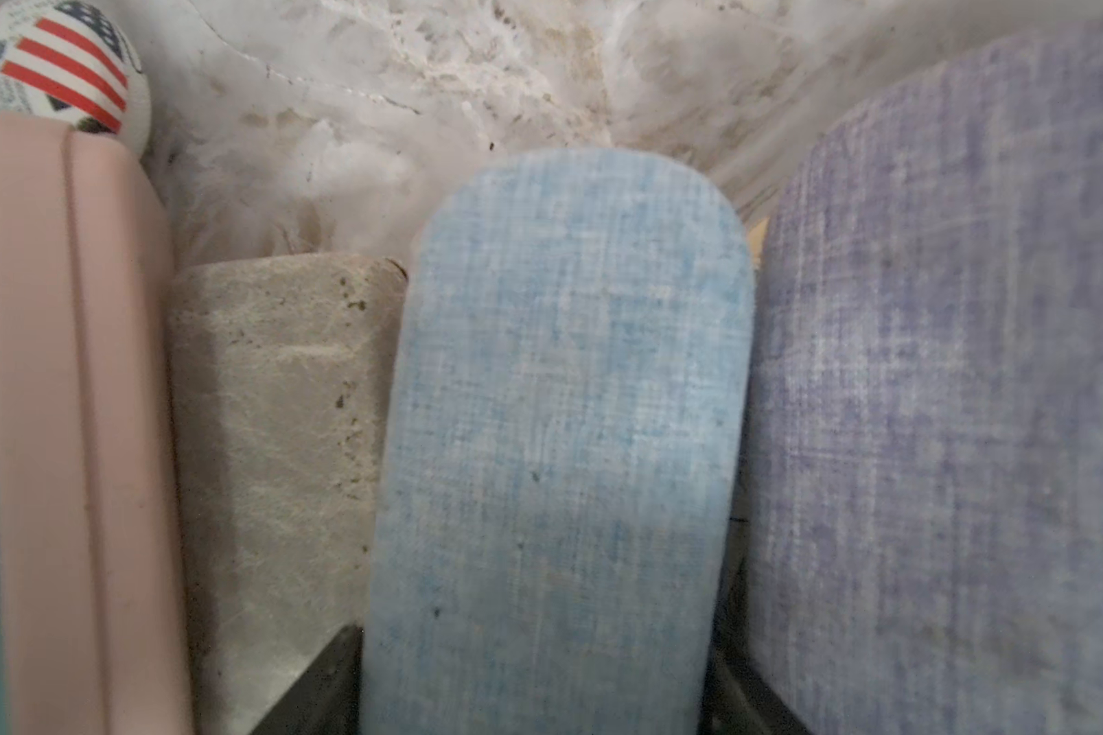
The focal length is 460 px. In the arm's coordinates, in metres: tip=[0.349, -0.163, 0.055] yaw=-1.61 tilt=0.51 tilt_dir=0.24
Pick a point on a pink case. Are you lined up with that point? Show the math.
Pink case: at (73, 237)
Spot straight below the gripper: (522, 645)
Error right in the picture ≈ -0.093 m
Error up in the picture ≈ 0.080 m
Picture right, in the arm's axes = (cos(yaw), sin(yaw)) = (cos(-1.61), sin(-1.61)) = (-0.039, -0.999)
Picture up, in the arm's axes = (-sin(yaw), cos(yaw)) = (0.999, -0.039)
Move = error right × picture right + error up × picture up = -0.093 × (-0.039, -0.999) + 0.080 × (0.999, -0.039) = (0.084, 0.090) m
Target = tip + move = (0.349, -0.163) + (0.084, 0.090) = (0.433, -0.073) m
Distance to move = √(0.084² + 0.090²) = 0.123 m
Lined up (within 0.02 m)? 0.123 ≥ 0.02, so no
